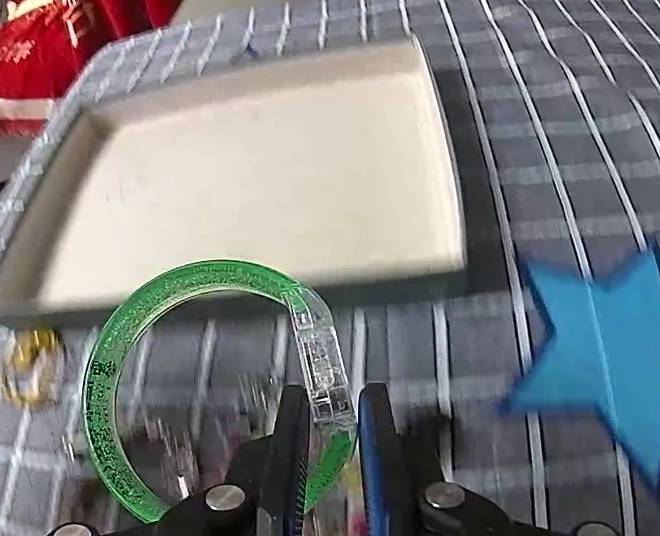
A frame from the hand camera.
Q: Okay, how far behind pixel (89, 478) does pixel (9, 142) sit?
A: 32.4 inches
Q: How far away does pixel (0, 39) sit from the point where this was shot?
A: 40.2 inches
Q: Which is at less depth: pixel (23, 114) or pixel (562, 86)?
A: Pixel (562, 86)
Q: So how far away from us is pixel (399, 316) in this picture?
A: 9.5 inches
